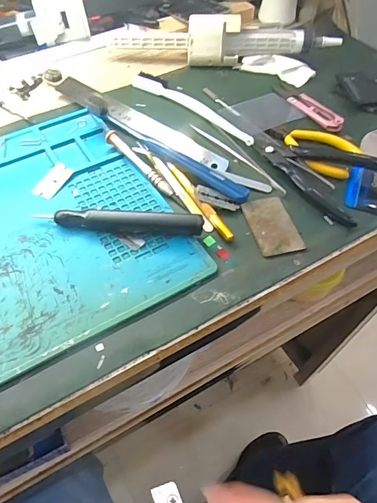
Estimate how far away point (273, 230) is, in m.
0.34
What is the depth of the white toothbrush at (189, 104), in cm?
43.7
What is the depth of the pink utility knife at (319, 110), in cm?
43.3
